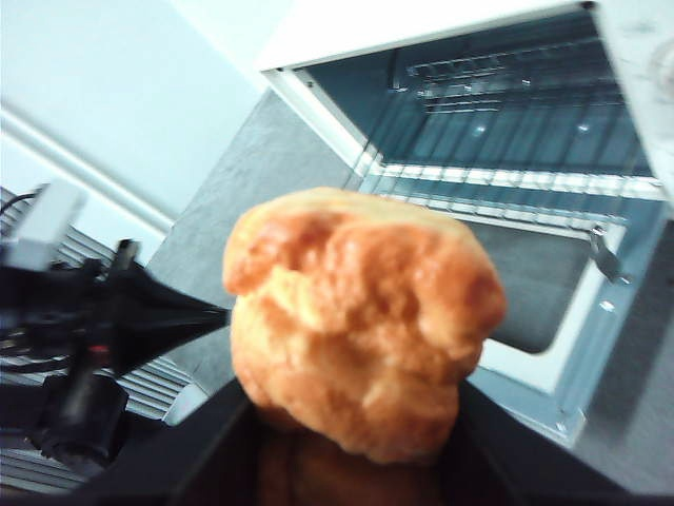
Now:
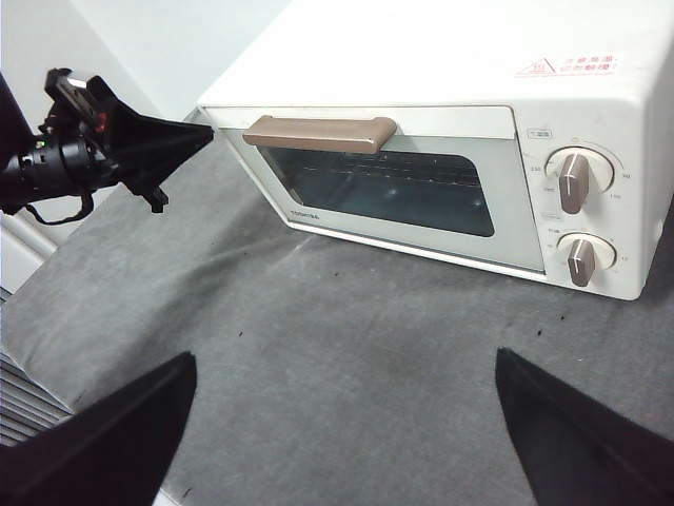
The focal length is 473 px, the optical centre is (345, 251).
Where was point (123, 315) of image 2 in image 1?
hidden
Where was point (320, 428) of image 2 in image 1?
hidden
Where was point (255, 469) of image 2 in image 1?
hidden
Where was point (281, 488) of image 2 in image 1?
hidden
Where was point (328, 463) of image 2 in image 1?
hidden
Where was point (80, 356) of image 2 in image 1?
hidden
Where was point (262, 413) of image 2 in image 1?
hidden
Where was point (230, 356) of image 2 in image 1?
hidden
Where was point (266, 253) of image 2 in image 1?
hidden
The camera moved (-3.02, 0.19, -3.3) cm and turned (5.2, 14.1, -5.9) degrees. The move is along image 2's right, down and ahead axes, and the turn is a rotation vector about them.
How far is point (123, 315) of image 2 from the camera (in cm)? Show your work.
In image 1: hidden, so can't triangulate
Depth by eye ≈ 60.9 cm
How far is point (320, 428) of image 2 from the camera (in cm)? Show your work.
In image 1: hidden, so can't triangulate
Depth by eye ≈ 40.3 cm
